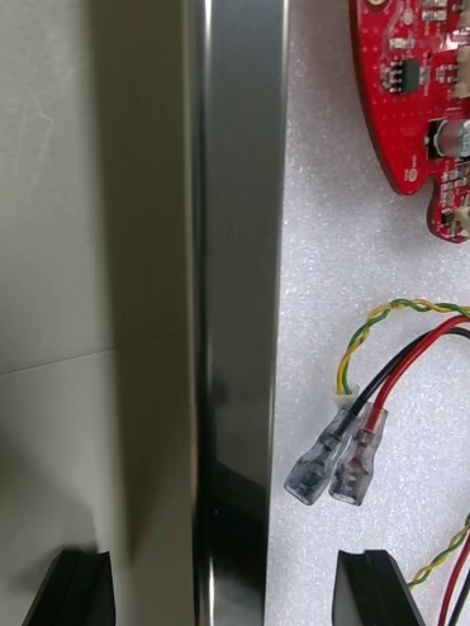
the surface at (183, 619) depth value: 12.9 cm
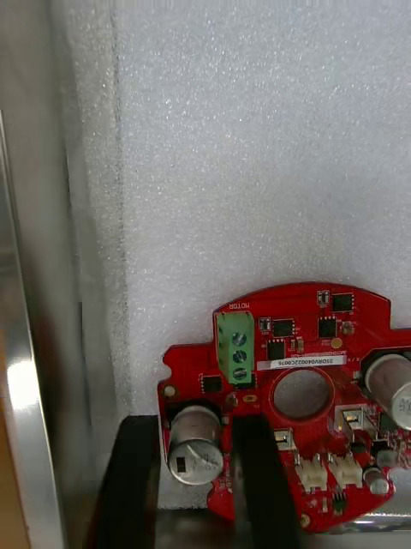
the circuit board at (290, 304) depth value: 10.2 cm
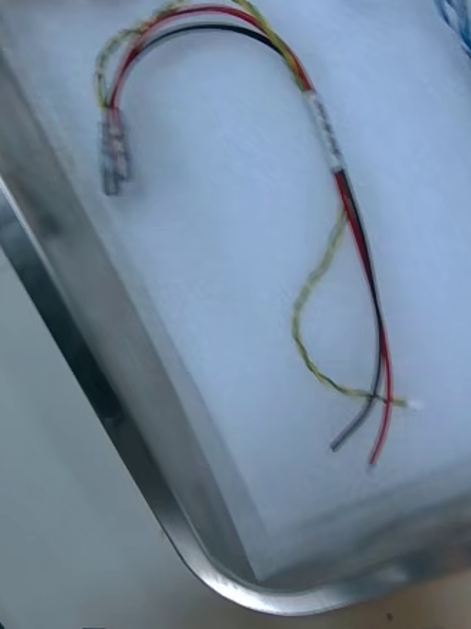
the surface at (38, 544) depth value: 24.6 cm
